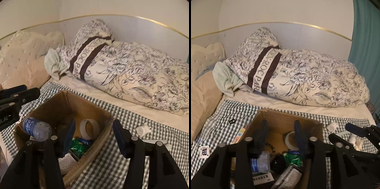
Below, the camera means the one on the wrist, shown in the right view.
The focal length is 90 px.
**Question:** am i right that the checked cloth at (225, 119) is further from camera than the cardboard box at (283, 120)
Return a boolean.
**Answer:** true

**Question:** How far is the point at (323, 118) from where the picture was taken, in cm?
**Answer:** 48

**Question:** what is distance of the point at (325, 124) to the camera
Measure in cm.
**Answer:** 45

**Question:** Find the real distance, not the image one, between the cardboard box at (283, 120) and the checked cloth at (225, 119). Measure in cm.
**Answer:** 33

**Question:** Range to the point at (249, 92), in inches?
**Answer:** 25

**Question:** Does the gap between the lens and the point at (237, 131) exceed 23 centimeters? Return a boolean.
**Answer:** true

